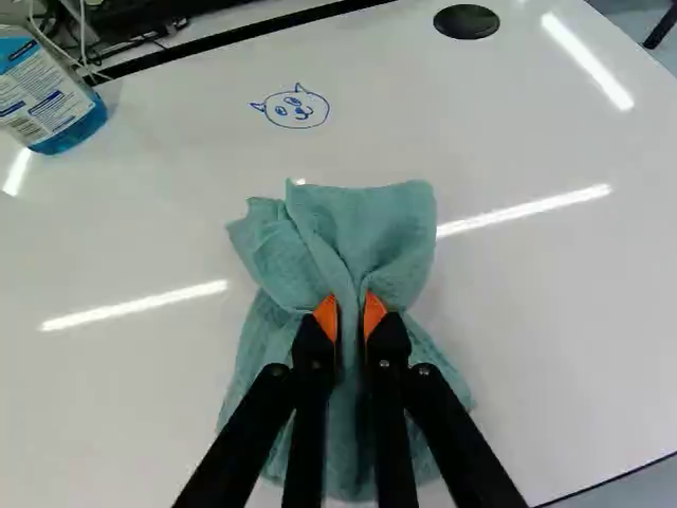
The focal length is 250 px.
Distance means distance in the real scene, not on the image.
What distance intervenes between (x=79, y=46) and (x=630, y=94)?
0.782 m

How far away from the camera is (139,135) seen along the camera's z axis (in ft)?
1.055

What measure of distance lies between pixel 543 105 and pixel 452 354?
0.296 meters

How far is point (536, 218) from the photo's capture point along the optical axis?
229 mm

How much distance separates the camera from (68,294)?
0.244 meters

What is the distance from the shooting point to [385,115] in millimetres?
294

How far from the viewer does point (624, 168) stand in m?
0.240

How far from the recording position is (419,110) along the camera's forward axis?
0.959 ft

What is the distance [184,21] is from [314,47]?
0.239m

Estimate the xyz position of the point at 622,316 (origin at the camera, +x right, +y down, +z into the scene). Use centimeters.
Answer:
(21.4, 4.2, 19.2)

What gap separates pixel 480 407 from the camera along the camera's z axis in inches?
7.04

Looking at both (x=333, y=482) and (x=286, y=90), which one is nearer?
(x=333, y=482)

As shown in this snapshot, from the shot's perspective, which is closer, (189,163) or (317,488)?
(317,488)

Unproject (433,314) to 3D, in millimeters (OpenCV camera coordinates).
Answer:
(69, 42, 206)

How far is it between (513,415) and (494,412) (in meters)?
0.013

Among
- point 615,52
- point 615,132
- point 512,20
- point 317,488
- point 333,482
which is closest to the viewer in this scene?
point 317,488

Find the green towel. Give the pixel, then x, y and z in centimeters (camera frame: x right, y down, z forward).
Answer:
[371, 228], at (1.7, -2.5, 17.8)

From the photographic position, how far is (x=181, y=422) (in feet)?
0.633
